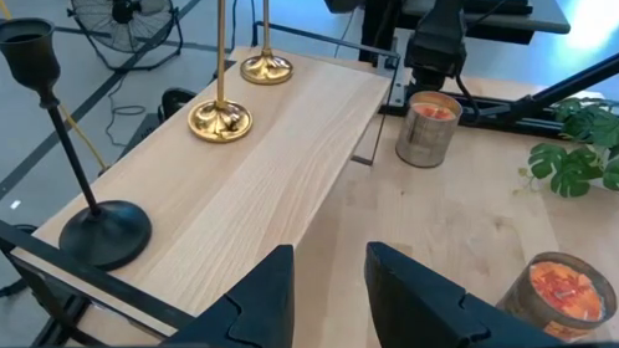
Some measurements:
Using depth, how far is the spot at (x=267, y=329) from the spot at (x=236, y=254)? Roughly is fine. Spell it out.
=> ten inches
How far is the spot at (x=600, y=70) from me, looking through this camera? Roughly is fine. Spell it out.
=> twenty-five inches
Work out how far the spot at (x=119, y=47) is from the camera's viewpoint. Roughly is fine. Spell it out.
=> ninety-seven inches
